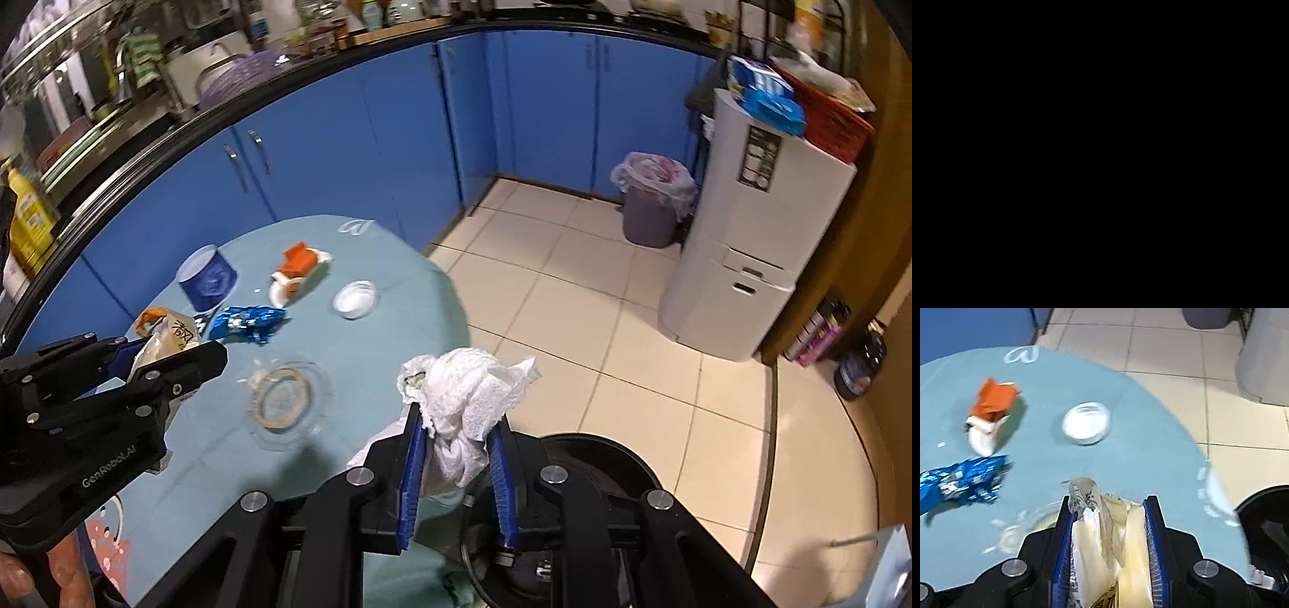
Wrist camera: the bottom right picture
As the crow flies, the white lid seen at (1086, 422) to the point at (1125, 566) is 20.4 centimeters.
Relative to the camera, the point at (920, 388) sits at a depth of 35.8 centimeters.
Of the point at (1229, 374) and the blue foil wrapper seen at (958, 485), the one with the larger depth is the point at (1229, 374).
From the viewpoint of this photo, the round teal table seen at (1153, 430) is 29.0 centimeters away.
Relative to the camera, the white lid seen at (1086, 422) sits at a depth of 28.8 centimeters.
Measured from the camera, the closer of the point at (1044, 516) and the point at (1176, 570) is the point at (1176, 570).
From the lens, the point at (1125, 566) is about 9.6 centimeters away.
In this image, the depth of the point at (972, 456) is roughly 29.2 centimeters.
